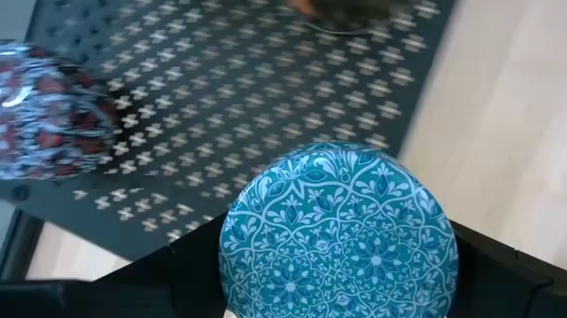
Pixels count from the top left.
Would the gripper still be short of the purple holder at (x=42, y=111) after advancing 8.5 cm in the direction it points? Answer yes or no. No.
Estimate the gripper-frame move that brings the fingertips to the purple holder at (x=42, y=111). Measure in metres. Move the gripper 0.123 m left, 0.035 m up and 0.034 m forward.
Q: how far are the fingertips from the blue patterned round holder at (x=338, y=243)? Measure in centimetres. I estimate 3.7 cm.
